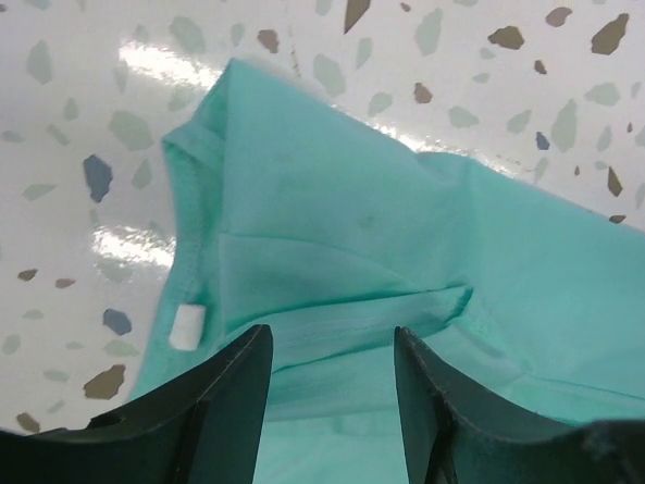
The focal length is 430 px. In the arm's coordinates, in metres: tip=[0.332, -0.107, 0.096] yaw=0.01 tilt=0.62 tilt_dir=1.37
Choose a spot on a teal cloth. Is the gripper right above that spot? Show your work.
Teal cloth: pixel (330, 234)
Where the gripper would land: (318, 287)
Offset right in the picture ≈ 0.005 m
Offset up in the picture ≈ 0.026 m
Picture right, in the arm's axes = (cos(yaw), sin(yaw)) = (cos(0.01), sin(0.01)) = (1.000, 0.010)
Picture up, in the arm's axes = (-sin(yaw), cos(yaw)) = (-0.010, 1.000)
Move = offset right · picture right + offset up · picture up = 0.005 · (1.000, 0.010) + 0.026 · (-0.010, 1.000) = (0.005, 0.026) m
Target = tip + move = (0.332, -0.107) + (0.005, 0.026) = (0.337, -0.081) m
Length of the move = √(0.005² + 0.026²) = 0.026 m
Lined up (within 0.02 m)? 0.026 ≥ 0.02, so no
